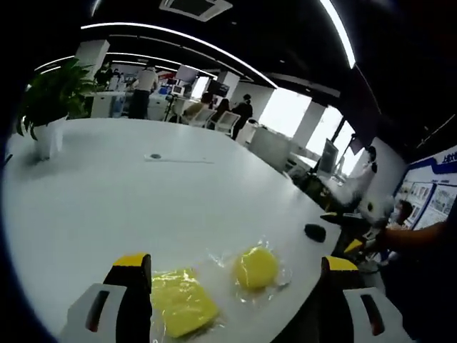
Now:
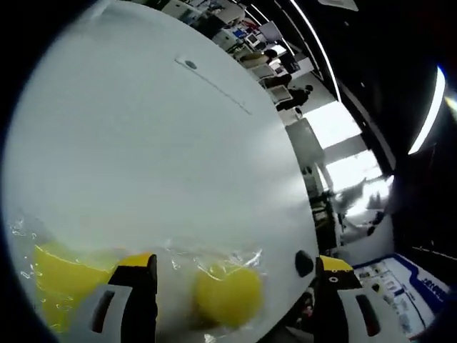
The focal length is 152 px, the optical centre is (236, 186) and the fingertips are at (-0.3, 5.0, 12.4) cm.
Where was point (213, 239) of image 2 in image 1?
[235, 245]
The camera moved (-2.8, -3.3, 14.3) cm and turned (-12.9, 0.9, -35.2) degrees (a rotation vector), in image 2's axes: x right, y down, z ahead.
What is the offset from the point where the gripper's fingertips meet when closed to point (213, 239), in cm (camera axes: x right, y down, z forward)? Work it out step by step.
Match in image 1: (235, 245)
Lens distortion: small
Corrected for the turn = (235, 245) rotated by (12.9, -0.9, 35.2) degrees = (211, 199)
Parallax in y = 199 - 239 = -40 px
Pixels from centre = 199 - 186 = 13 px
Depth = (focal length * move down - pixels from centre * move ahead) / parallax = (152 * (-3.3) - 13 * 14.3) / (-40) = (-501.6 - 185.9) / (-40) = -687.5 / (-40) = 17.2 cm
Right of the camera ~ -2.6 cm
Down from the camera ~ 6.4 cm
Offset = (right, down, depth) - fingertips = (-2.6, 6.4, 17.2) - (-0.3, 5.0, 12.4) = (-2.3, 1.4, 4.8) cm
Between the fingers? no
